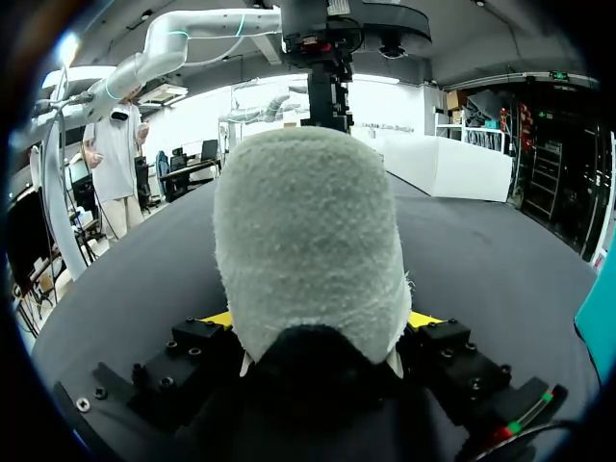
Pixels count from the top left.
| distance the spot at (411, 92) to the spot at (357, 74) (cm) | 133.2 |
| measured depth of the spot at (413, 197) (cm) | 40.1 |
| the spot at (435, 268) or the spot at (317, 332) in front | spot at (317, 332) |
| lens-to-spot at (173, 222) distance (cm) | 31.3 |
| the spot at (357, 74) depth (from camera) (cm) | 341.3 |
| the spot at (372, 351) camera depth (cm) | 6.6 |
